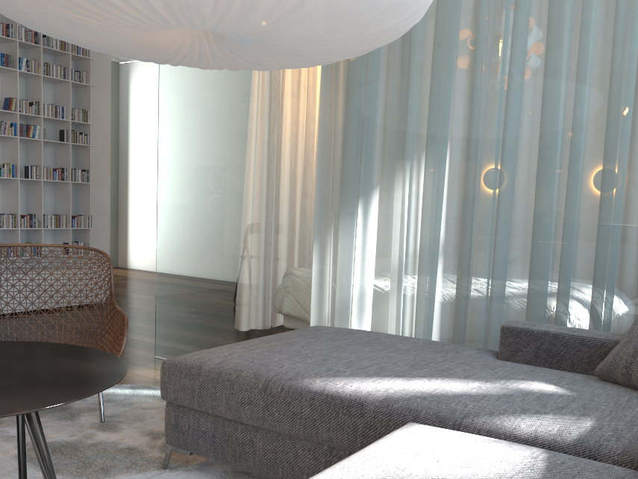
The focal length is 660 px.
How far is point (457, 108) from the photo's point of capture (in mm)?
2882

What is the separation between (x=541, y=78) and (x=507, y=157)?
335 millimetres

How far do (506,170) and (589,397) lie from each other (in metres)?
1.17

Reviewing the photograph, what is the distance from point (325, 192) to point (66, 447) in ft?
5.34

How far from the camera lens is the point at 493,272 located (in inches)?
110

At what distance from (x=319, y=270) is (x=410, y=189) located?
641mm

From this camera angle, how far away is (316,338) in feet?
8.44

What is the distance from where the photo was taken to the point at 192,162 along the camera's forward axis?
380cm

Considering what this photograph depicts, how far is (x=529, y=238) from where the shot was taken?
271 centimetres

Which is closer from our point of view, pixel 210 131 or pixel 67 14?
pixel 67 14

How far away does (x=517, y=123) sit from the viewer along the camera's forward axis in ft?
8.98

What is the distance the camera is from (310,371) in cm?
209

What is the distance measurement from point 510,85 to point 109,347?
2.13 meters

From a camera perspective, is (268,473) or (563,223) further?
(563,223)

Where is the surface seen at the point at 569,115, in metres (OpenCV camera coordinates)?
(0.99, -0.49, 2.62)

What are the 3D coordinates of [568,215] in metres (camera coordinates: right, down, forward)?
(1.00, -0.10, 2.62)

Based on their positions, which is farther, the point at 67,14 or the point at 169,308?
the point at 169,308

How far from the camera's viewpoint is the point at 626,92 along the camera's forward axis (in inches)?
98.3

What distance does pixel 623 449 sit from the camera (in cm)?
150

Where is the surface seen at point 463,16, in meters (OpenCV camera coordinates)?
(0.62, -0.95, 2.86)

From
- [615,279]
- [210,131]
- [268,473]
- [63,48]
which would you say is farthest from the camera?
[63,48]

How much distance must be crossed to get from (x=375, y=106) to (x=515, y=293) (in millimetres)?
1079

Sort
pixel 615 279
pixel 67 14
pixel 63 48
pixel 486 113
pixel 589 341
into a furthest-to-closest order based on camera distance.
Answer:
1. pixel 63 48
2. pixel 486 113
3. pixel 615 279
4. pixel 589 341
5. pixel 67 14
